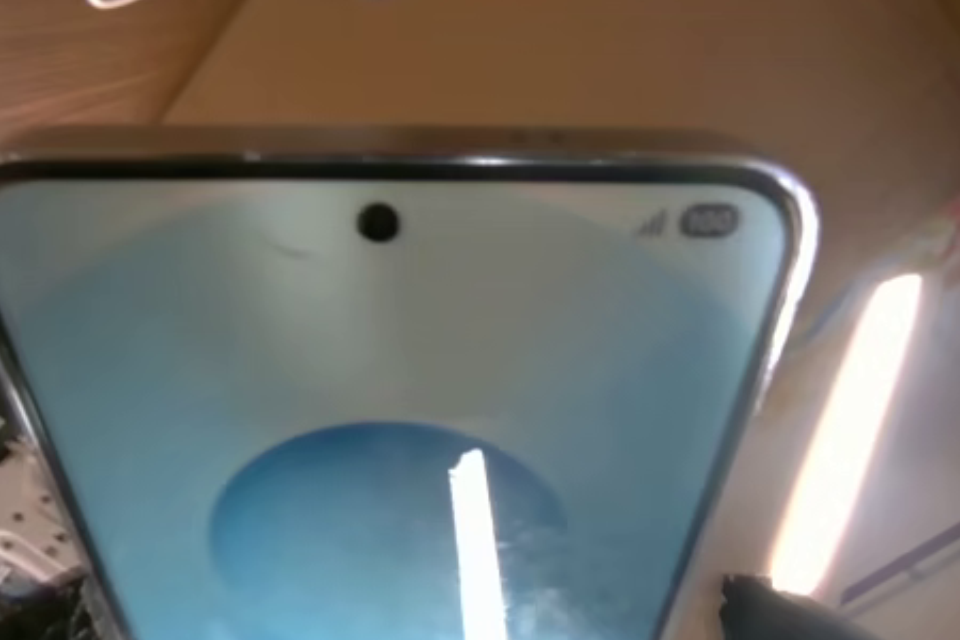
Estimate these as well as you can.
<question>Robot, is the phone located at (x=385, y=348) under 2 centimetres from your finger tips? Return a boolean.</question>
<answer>false</answer>
